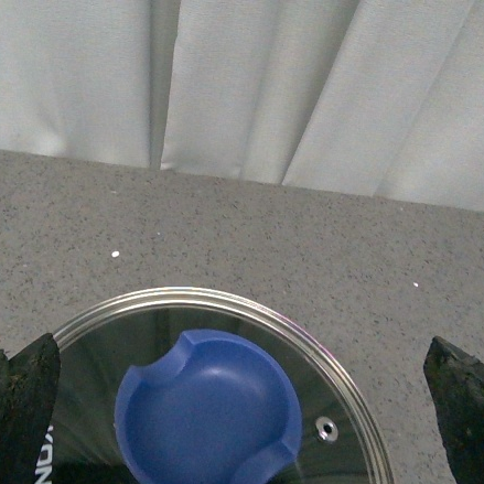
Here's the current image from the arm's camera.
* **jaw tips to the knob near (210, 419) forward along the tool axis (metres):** 0.020
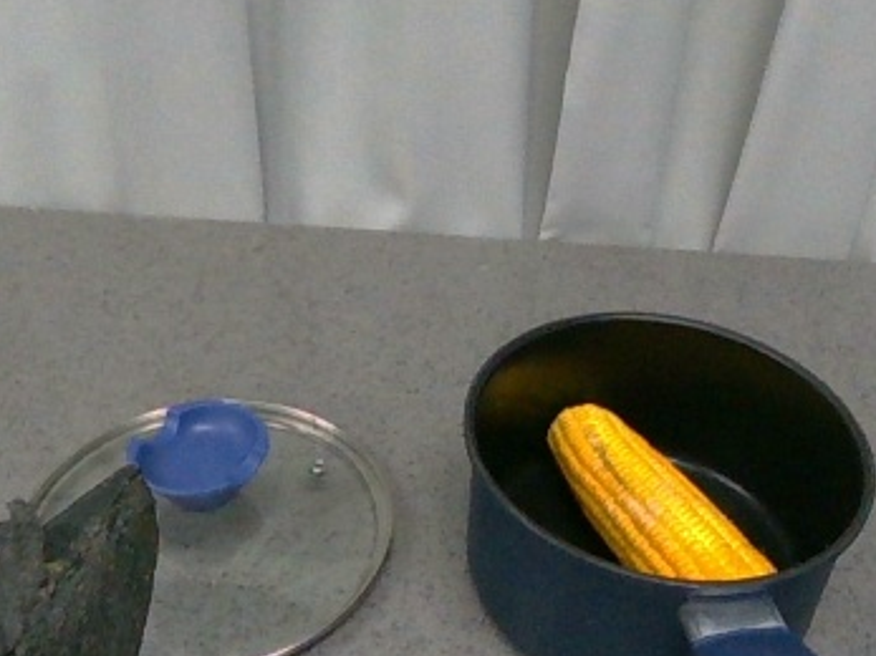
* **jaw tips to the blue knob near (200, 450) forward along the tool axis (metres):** 0.284
